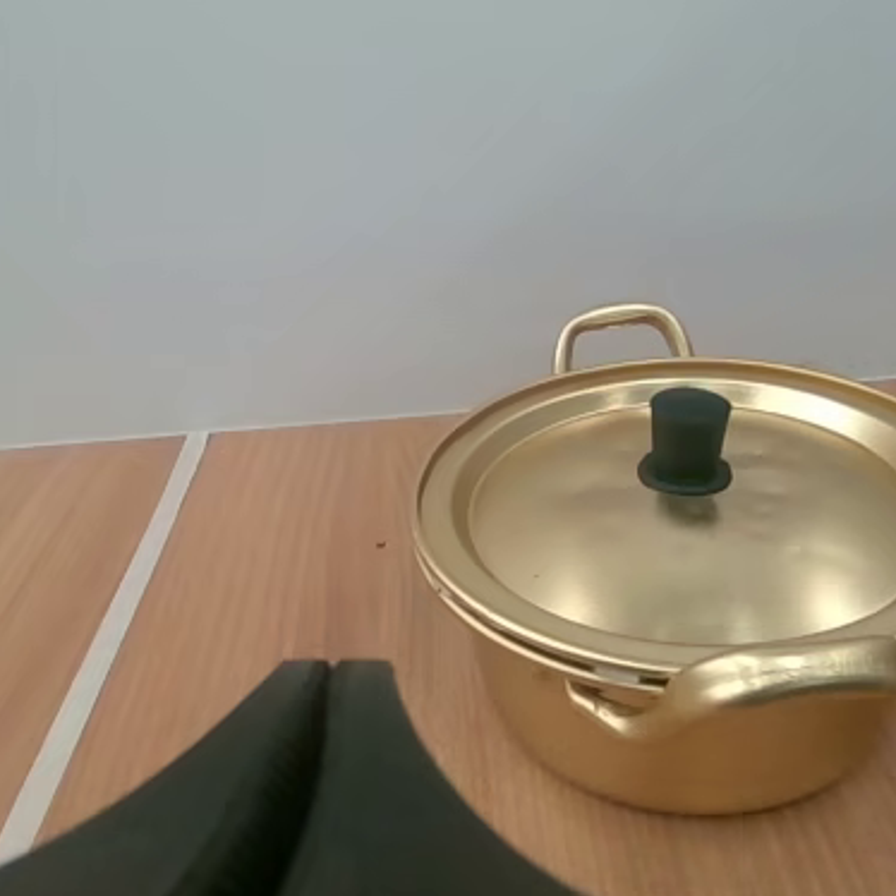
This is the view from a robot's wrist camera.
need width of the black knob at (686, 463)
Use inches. roughly 0.8 in
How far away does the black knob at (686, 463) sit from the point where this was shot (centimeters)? roughly 26.9 cm
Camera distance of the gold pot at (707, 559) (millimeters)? roughly 249 mm
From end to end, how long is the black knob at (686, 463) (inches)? roughly 1.2 in
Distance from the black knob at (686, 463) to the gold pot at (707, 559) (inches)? roughly 1.3 in
